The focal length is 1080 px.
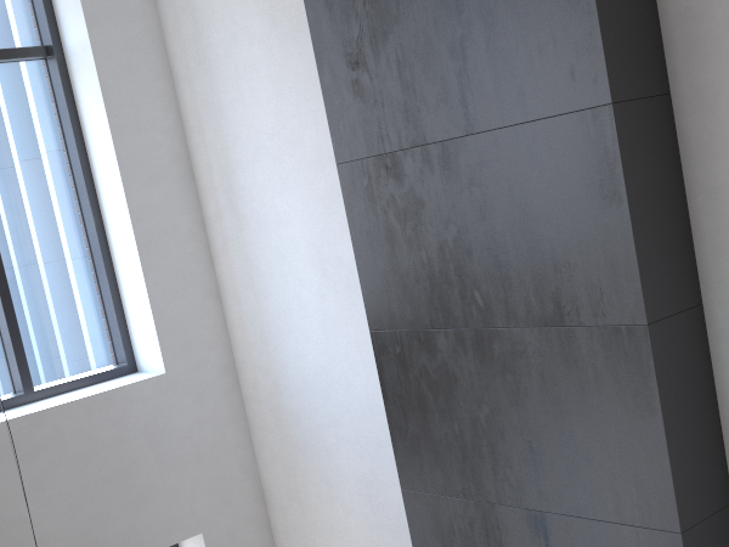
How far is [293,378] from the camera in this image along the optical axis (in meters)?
5.88

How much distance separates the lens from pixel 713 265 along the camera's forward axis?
12.1ft

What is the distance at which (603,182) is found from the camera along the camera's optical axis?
11.7 feet

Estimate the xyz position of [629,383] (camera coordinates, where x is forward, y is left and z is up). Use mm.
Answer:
(3659, -911, -377)

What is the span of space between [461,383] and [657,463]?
37.6 inches

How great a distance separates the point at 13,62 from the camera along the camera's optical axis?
6113 millimetres

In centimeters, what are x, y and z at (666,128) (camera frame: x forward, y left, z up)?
(366, -102, 49)

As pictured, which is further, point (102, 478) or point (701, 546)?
point (102, 478)

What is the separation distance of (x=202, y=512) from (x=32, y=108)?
2472mm

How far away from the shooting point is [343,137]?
181 inches

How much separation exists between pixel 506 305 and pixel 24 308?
3.16 m

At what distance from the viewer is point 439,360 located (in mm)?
4409

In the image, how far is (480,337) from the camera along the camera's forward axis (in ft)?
13.8

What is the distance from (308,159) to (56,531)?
92.2 inches

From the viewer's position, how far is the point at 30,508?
18.2ft

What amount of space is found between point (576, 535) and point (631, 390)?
688 millimetres

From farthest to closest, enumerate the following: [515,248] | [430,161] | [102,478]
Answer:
1. [102,478]
2. [430,161]
3. [515,248]

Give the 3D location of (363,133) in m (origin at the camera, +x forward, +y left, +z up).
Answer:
(4.49, 0.00, 0.58)

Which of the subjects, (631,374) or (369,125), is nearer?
(631,374)

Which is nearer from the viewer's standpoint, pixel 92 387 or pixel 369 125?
pixel 369 125

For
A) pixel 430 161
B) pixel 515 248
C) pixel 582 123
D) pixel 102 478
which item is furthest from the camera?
pixel 102 478

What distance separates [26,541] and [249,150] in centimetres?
233

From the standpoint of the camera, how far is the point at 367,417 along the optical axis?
5424mm
